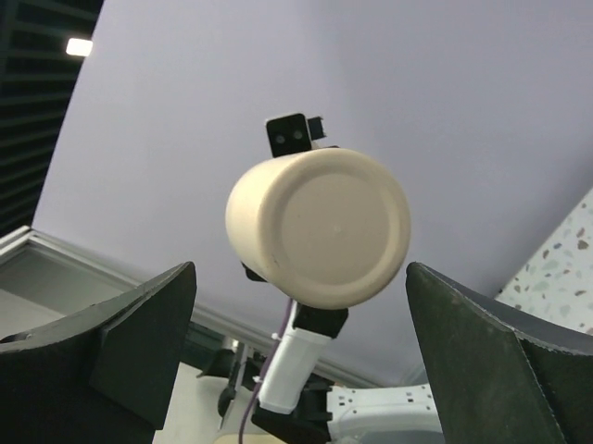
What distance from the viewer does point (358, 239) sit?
133mm

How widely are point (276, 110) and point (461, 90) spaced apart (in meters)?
0.333

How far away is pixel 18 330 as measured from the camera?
2.557m

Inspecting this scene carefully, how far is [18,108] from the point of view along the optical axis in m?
2.455

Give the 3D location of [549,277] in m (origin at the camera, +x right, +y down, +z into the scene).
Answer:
(0.459, 0.092, 0.673)

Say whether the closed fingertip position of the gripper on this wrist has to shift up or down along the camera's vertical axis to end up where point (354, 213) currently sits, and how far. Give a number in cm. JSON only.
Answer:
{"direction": "up", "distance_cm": 2.3}

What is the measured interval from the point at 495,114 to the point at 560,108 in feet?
0.390

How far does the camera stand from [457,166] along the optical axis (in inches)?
27.57

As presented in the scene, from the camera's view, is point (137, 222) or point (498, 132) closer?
point (498, 132)

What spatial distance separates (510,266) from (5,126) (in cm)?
303.8

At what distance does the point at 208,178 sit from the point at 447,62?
481mm

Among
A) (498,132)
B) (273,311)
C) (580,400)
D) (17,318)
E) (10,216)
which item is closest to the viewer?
(580,400)

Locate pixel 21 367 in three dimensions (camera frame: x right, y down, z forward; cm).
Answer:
(-4.5, 2.2, 5.7)

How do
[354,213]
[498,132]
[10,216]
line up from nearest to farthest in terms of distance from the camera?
[354,213], [498,132], [10,216]

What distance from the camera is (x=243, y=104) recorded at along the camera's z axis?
0.651 meters

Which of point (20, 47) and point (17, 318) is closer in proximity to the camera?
point (20, 47)

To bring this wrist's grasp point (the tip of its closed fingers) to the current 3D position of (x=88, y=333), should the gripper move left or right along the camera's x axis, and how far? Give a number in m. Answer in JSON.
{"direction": "left", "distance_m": 0.044}

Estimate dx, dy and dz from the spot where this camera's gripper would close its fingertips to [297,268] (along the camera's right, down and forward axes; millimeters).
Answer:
(-1, -3, -19)

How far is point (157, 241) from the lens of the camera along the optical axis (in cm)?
75.6

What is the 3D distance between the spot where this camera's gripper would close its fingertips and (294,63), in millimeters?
563

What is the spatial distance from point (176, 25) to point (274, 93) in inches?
7.64

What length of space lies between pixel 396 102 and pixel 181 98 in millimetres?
384

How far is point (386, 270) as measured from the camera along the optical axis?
0.448 feet

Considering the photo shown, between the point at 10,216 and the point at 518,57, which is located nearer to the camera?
the point at 518,57

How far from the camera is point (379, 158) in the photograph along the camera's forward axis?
0.694 meters

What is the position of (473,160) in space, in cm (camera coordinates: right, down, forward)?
(32.6, -12.9, 69.6)

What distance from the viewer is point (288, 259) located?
0.129 m
